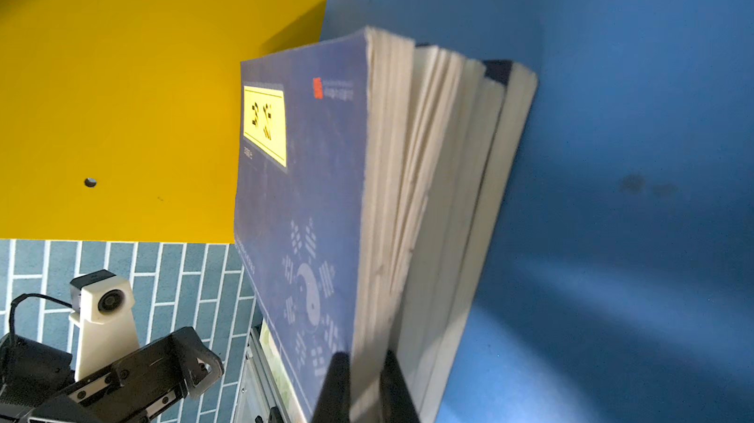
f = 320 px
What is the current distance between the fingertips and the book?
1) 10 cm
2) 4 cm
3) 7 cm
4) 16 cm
3
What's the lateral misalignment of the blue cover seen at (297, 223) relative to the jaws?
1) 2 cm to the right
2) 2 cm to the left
2
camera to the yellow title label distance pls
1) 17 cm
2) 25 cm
1
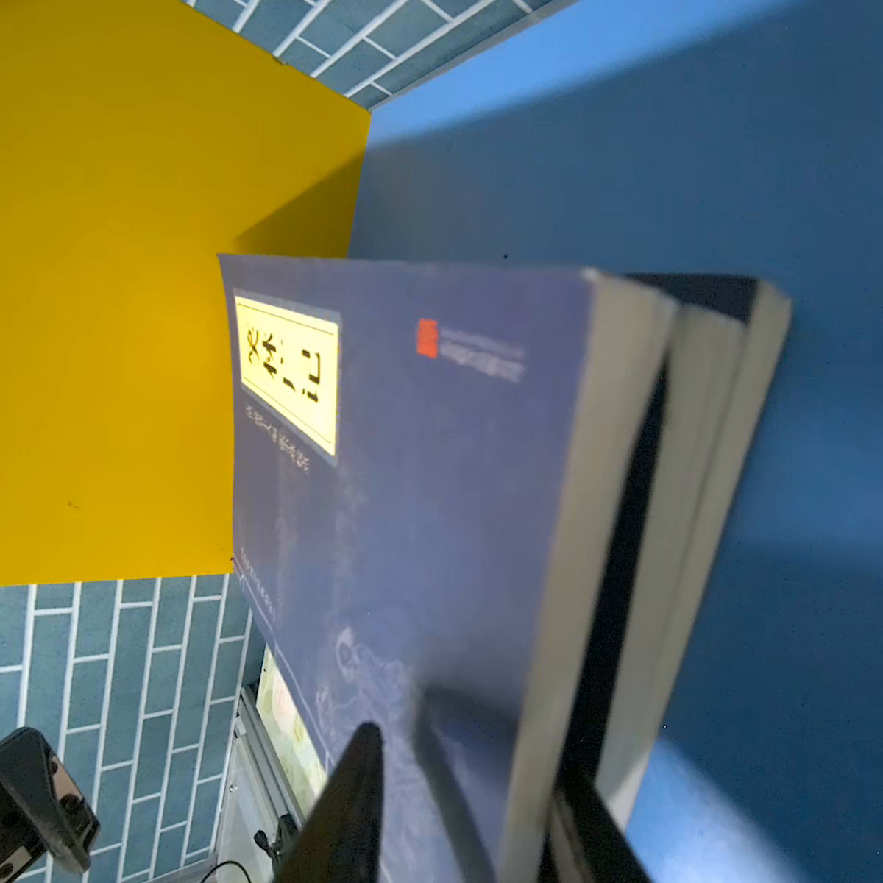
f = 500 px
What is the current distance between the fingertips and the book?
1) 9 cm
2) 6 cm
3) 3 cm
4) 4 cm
2
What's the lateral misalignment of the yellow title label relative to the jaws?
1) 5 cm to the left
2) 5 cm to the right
1
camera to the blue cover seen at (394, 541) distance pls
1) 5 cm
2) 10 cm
2
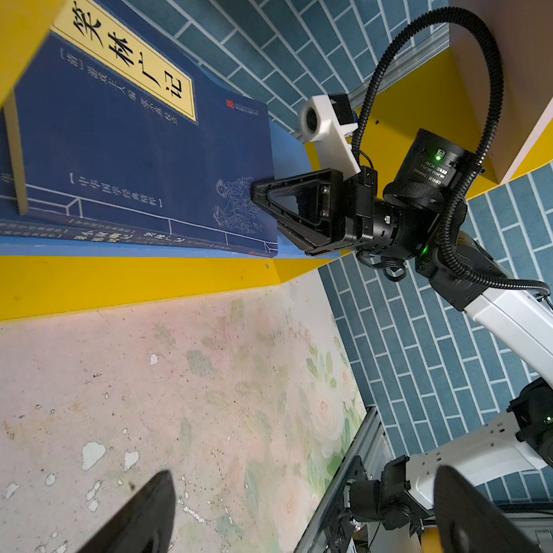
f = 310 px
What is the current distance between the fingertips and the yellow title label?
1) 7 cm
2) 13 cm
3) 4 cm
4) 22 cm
4
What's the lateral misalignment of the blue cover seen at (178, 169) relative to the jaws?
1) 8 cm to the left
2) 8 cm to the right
1
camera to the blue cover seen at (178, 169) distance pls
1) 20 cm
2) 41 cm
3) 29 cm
1
